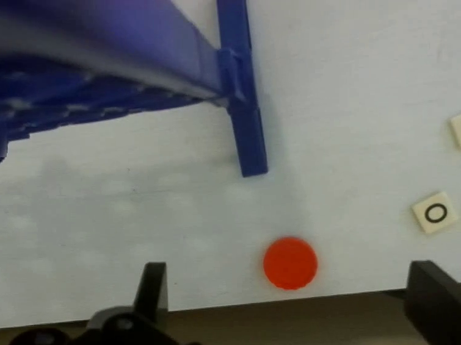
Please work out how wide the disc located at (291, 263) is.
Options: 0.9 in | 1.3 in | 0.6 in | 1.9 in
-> 1.3 in
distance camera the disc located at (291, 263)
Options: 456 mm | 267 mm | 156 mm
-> 267 mm
